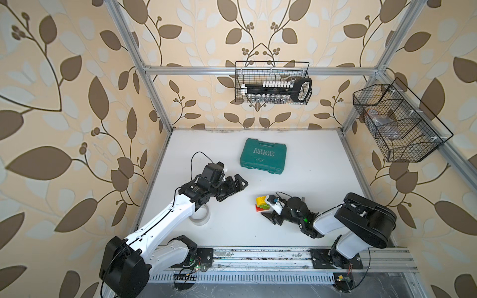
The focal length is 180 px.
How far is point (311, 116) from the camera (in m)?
1.18
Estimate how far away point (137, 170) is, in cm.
92.6
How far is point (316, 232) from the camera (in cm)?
66.3
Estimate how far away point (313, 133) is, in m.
1.21
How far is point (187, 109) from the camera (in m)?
1.14
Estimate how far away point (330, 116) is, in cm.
118.7
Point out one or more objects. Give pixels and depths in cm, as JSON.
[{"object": "clear plastic bag", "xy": [387, 127], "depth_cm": 71.2}, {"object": "green tool case", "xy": [271, 157], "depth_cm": 103.2}, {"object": "black socket set rail", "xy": [298, 89], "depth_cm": 85.2}, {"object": "aluminium base rail", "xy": [226, 259], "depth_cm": 76.4}]
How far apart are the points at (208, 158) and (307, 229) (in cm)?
45.9
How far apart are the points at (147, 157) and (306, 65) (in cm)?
96.5
